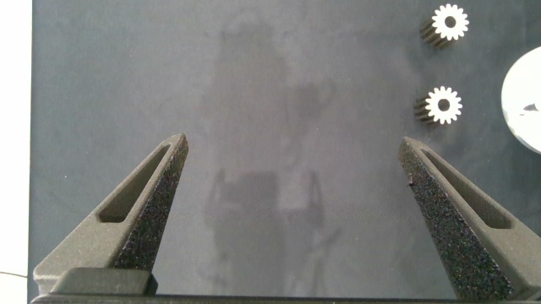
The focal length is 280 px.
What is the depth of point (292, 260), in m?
0.312
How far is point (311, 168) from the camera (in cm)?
31.8
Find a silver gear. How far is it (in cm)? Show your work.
Location: (438, 106)
Edge pixels: (438, 89), (438, 120)
Apparent size = 120 - 89 = 31 px
Real size ~ 3.5 cm
Depth = focal length * real size / apparent size = 280 * 3.5 / 31 = 31.6 cm
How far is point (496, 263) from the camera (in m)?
0.069
